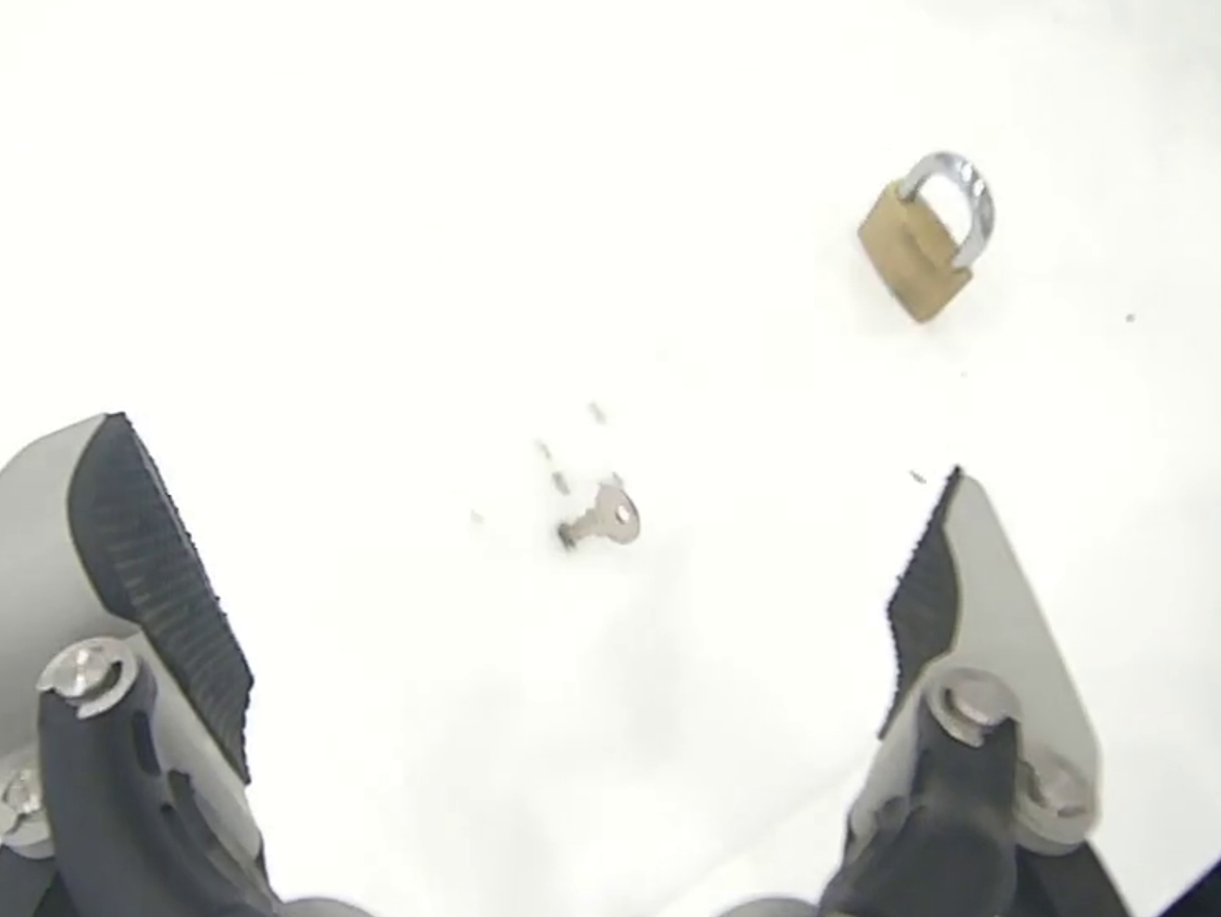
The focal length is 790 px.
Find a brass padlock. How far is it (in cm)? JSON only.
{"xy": [927, 268], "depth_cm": 27.6}
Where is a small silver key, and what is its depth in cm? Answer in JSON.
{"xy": [609, 517], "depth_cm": 27.6}
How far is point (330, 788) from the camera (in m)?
0.255
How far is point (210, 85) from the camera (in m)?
0.328
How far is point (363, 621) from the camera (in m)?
0.269
